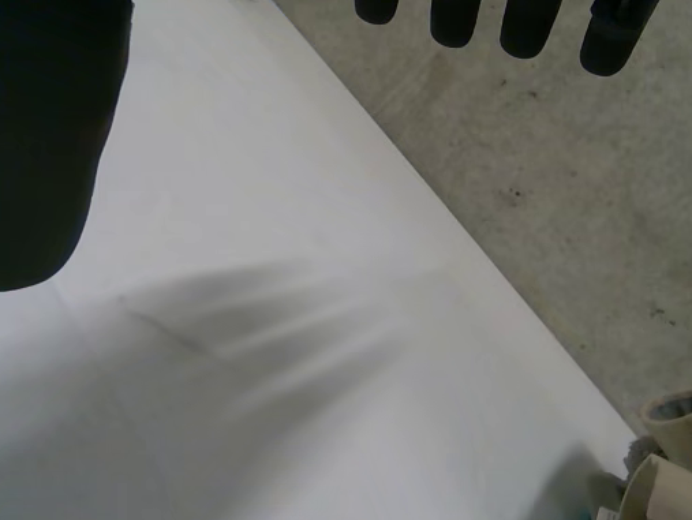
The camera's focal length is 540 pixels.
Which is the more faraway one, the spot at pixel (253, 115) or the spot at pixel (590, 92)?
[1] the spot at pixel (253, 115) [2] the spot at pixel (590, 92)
2

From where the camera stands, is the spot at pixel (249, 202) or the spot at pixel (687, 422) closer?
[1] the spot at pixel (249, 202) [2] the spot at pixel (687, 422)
2

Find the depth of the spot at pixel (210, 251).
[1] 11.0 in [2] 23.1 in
1

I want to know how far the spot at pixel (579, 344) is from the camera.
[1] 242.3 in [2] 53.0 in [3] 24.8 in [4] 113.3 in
3

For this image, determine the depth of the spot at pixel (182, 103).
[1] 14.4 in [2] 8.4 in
1

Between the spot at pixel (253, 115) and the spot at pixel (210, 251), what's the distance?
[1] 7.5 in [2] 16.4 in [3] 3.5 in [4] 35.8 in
1

